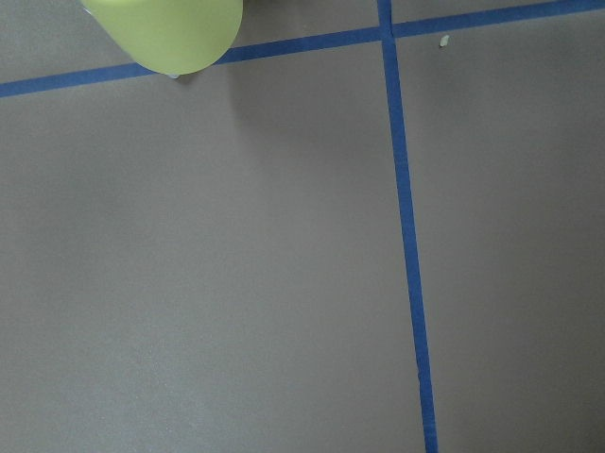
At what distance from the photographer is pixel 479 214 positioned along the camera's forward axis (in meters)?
0.327

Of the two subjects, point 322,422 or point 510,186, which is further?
point 322,422

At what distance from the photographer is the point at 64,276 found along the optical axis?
13.62 inches

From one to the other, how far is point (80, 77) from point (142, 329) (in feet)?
0.650

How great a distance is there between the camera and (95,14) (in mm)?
189

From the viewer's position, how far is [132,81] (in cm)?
32.6

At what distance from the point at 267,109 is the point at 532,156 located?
0.197m

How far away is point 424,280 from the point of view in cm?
33.4

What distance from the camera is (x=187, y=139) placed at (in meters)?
0.330

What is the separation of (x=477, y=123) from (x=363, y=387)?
0.219 meters

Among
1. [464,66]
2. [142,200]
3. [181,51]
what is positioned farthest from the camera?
[142,200]

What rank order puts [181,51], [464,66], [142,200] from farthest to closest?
[142,200]
[464,66]
[181,51]

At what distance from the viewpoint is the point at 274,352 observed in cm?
34.6

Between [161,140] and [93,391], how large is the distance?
210 millimetres

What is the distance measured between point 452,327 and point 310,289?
113mm

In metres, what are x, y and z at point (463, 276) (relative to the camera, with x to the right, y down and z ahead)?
(0.122, 0.036, 0.333)

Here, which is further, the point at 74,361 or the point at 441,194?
the point at 74,361

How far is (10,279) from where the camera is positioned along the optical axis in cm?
34.8

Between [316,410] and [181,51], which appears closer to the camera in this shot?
[181,51]

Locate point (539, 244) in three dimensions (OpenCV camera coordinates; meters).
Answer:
(0.176, 0.012, 0.328)

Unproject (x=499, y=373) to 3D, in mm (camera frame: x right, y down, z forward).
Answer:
(152, 112, 340)

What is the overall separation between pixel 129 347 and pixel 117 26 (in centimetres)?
24.9

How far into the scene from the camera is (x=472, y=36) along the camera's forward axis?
0.313 m
